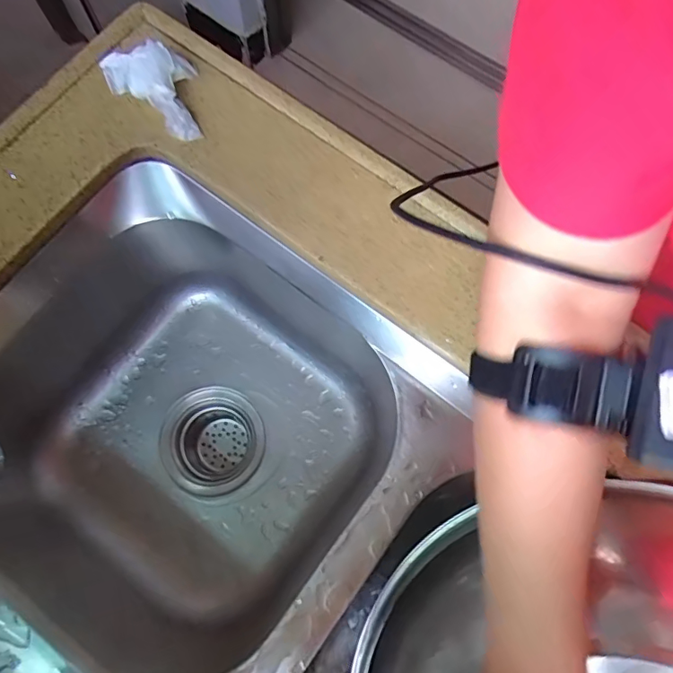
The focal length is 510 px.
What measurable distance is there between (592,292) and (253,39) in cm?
130.3

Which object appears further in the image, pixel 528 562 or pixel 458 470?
pixel 458 470

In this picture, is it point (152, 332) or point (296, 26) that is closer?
point (152, 332)

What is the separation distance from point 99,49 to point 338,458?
1.380 feet

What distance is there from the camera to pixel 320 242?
15.03 inches

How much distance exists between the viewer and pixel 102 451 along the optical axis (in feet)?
1.70

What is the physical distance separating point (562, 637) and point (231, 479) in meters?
0.36

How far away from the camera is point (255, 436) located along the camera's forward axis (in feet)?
1.76

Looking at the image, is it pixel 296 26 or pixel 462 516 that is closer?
pixel 462 516

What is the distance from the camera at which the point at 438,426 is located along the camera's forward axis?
385 millimetres

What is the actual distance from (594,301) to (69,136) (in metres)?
0.39

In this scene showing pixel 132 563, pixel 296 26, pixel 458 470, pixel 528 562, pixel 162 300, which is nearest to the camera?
pixel 528 562

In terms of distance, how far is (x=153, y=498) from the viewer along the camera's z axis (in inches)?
20.06

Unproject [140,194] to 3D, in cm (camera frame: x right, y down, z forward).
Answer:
(-16.3, -11.8, 42.1)

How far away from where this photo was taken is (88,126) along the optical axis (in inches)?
15.67

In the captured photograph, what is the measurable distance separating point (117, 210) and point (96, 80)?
0.342 ft

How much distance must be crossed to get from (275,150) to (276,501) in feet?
1.08

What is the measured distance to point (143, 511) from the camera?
0.50 metres

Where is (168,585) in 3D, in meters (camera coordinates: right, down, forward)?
(-0.153, 0.227, 0.462)

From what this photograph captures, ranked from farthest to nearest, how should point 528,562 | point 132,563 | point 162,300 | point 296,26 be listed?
point 296,26 > point 162,300 > point 132,563 > point 528,562

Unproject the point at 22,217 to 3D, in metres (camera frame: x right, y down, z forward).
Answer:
(-0.236, -0.090, 0.383)

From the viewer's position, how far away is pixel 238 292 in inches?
21.06

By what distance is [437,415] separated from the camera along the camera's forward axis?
0.39 metres
